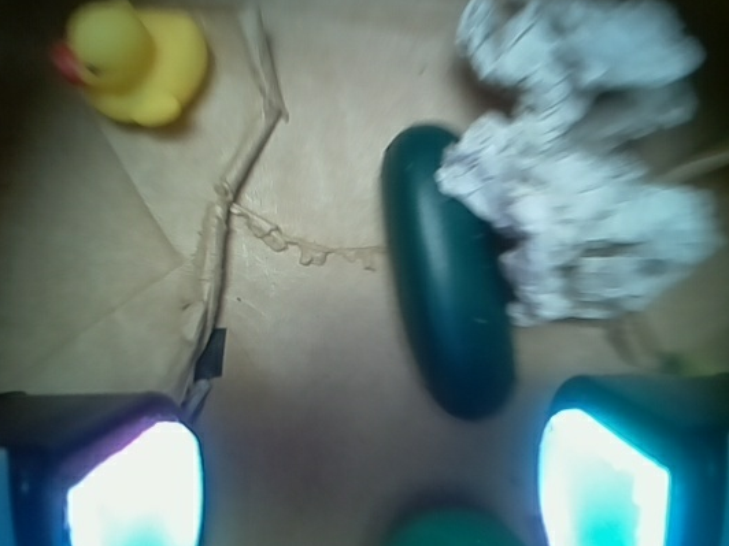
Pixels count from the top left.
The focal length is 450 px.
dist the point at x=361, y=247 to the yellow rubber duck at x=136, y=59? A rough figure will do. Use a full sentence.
The actual distance between the point at x=361, y=247 and the yellow rubber duck at x=136, y=59 is close to 7 centimeters.
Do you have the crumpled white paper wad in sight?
Yes.
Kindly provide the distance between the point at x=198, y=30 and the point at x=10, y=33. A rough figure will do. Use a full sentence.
The estimated distance from the point at x=10, y=33 to the point at x=198, y=30 is 6 centimeters.
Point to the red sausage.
This photo doesn't show any red sausage.
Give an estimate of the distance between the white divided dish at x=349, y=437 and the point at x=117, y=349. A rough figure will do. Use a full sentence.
I can't find the white divided dish in this picture.
